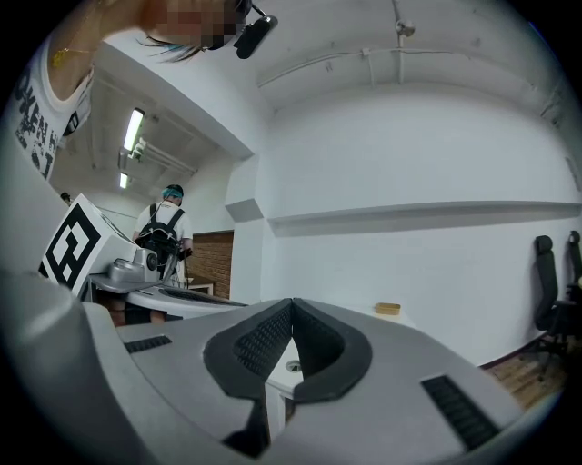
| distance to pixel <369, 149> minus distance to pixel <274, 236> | -381 mm |
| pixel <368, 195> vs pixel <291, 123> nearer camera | pixel <368, 195> |
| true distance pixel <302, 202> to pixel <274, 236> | 453 mm |
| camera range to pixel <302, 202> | 1153 mm |
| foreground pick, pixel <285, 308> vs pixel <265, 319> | pixel <265, 319> |
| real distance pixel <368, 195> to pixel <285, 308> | 1046 mm |
